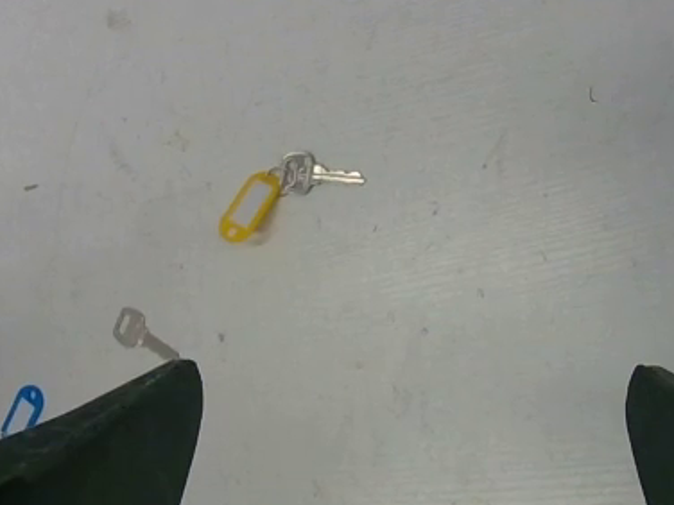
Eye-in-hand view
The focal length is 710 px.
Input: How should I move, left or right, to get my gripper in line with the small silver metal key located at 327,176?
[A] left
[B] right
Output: A
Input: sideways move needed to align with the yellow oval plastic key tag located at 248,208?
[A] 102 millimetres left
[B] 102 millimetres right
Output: A
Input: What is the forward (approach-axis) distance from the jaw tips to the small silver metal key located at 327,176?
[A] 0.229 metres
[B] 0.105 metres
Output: A
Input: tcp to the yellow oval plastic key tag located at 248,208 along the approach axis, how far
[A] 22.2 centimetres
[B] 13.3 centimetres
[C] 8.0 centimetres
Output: A
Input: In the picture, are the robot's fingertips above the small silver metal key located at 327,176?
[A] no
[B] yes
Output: A
